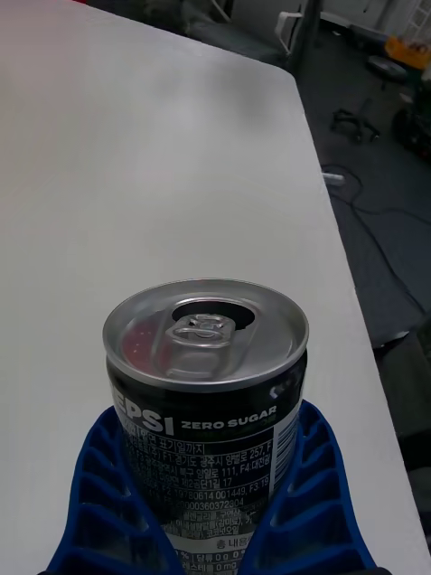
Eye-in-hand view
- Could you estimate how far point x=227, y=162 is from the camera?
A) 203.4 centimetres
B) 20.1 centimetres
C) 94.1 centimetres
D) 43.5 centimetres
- D
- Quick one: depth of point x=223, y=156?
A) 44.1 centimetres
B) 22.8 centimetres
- A
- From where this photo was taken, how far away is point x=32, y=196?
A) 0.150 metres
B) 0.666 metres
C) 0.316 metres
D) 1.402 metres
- C
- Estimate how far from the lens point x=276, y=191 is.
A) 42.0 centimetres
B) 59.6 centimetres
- A
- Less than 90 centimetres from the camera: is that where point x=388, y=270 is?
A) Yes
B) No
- B
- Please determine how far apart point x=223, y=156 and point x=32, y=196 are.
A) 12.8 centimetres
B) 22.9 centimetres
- B
